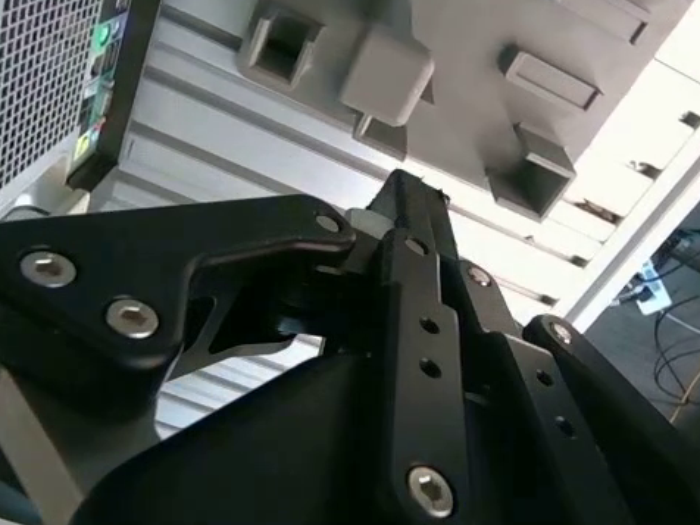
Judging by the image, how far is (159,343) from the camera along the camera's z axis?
0.07m

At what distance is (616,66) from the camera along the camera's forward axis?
0.33 meters

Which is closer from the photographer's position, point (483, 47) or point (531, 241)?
point (483, 47)

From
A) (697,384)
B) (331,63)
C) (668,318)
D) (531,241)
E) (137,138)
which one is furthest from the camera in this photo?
(697,384)

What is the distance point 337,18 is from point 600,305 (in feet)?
0.92

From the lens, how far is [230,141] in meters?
0.38

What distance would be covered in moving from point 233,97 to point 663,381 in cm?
157.3

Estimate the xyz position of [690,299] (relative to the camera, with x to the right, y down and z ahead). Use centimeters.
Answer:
(82.8, 8.9, 138.5)

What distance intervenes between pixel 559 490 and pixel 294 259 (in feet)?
0.19

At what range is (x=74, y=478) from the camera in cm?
6.7

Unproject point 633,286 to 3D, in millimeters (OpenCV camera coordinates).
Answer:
(679, 56, 1374)

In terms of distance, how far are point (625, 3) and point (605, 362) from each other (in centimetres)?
25.8

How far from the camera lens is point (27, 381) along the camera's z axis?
0.07 m

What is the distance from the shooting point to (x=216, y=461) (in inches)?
2.62

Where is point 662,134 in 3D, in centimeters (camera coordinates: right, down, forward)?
(19.7, -8.0, 35.4)

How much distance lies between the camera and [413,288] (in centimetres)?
10.5

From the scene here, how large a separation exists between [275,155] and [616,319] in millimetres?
1312

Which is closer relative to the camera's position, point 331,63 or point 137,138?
point 331,63

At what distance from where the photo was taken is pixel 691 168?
0.37 m

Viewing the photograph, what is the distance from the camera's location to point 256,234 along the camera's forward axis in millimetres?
103

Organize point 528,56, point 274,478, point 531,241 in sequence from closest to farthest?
1. point 274,478
2. point 528,56
3. point 531,241

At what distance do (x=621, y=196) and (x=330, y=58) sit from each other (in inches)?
8.35

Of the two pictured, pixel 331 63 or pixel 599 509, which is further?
pixel 331 63
